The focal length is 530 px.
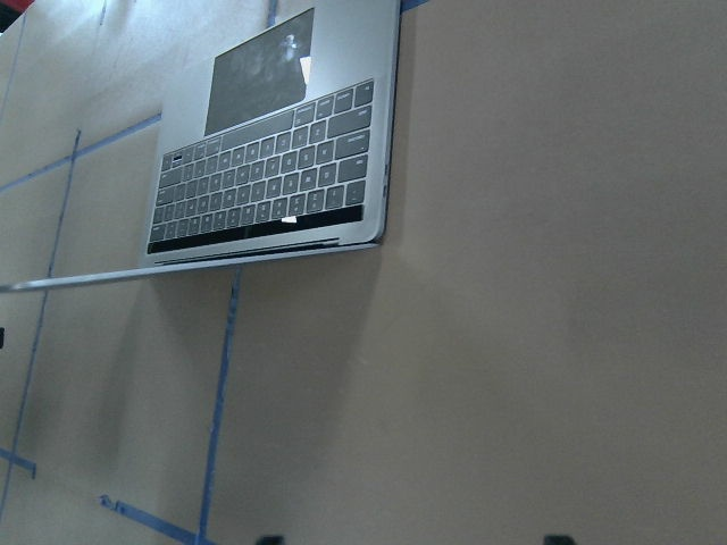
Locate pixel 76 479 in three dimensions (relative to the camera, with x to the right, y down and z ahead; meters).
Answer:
(-0.291, 0.211, 0.529)

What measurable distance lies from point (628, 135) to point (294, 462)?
0.280m

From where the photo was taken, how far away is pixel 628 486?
22.9cm

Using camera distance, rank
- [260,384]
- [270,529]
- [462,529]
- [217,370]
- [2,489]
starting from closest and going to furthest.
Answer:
[462,529], [270,529], [260,384], [217,370], [2,489]

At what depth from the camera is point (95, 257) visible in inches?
23.98

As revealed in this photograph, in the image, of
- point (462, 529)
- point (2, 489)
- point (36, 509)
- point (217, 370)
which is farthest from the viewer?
point (2, 489)

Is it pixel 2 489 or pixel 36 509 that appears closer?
pixel 36 509

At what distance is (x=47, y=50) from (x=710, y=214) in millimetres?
1035

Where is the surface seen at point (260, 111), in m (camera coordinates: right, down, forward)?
(-0.089, -0.136, 0.448)

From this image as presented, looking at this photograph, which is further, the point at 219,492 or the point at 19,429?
the point at 19,429

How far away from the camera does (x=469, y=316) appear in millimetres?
294

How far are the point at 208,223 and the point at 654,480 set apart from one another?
378mm

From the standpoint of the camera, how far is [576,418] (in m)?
0.248

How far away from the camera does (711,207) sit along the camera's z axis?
231 millimetres

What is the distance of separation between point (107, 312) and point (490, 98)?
17.88 inches

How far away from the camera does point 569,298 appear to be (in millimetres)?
262

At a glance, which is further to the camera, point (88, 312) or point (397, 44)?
point (88, 312)

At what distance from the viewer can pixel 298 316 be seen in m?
0.379

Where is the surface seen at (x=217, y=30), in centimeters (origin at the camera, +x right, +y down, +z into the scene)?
(-15.2, -24.8, 54.0)

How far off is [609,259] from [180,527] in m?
0.369

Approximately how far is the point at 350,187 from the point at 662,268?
198 millimetres

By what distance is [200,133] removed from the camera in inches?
19.87

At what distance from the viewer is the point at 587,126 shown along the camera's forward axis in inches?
10.81
